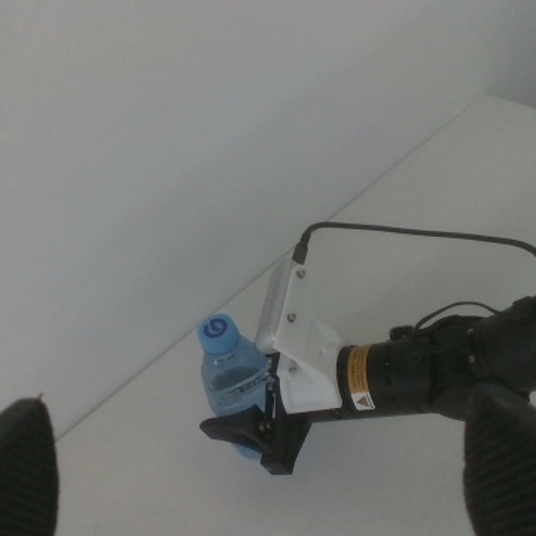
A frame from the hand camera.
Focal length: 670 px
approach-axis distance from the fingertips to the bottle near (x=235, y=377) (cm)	37
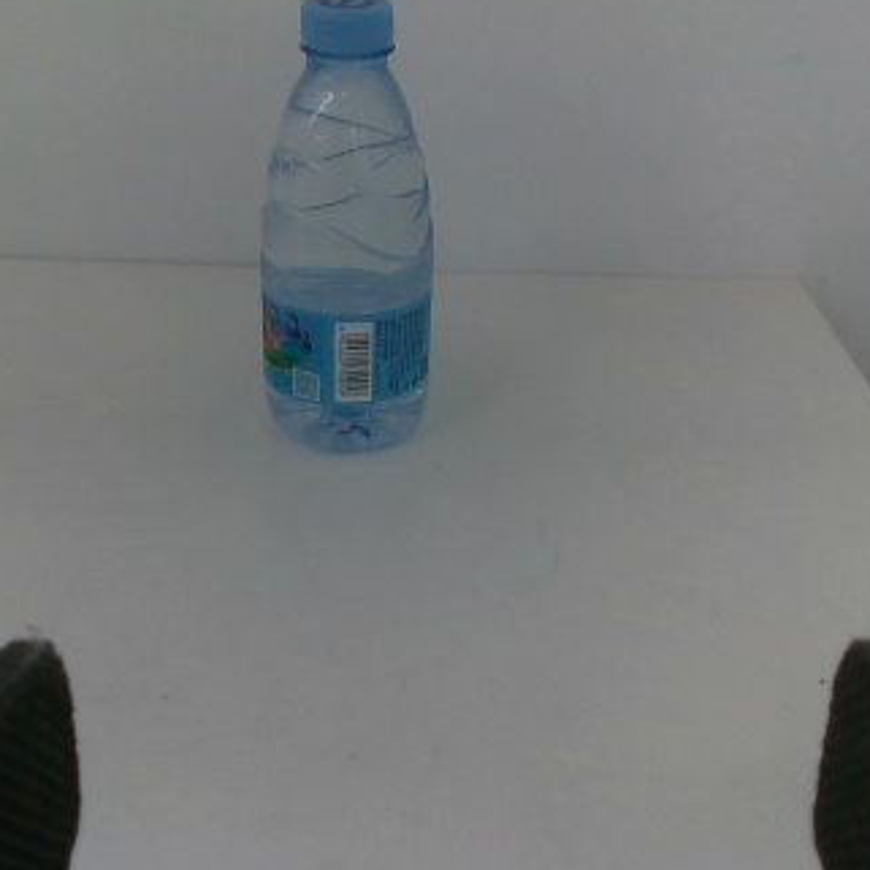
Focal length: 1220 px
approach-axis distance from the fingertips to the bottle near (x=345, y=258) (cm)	33
